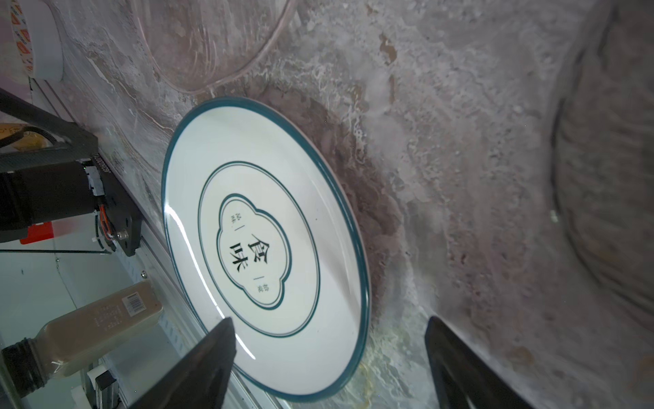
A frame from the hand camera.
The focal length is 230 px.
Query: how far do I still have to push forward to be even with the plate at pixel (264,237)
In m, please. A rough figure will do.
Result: roughly 0.06 metres
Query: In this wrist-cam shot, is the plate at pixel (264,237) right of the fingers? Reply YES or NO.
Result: NO
